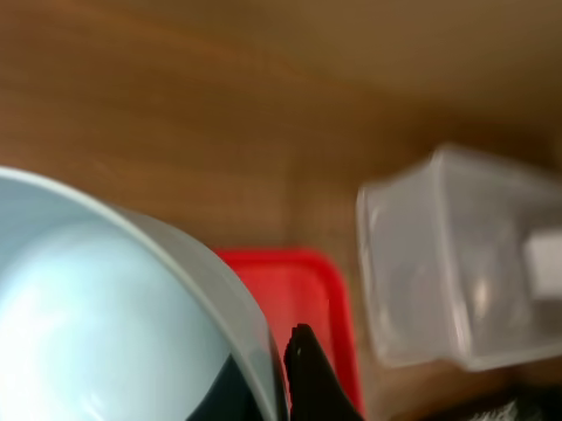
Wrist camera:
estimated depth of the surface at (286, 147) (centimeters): 37
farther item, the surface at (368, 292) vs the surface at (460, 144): surface at (460, 144)
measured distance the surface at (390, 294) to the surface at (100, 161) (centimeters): 28
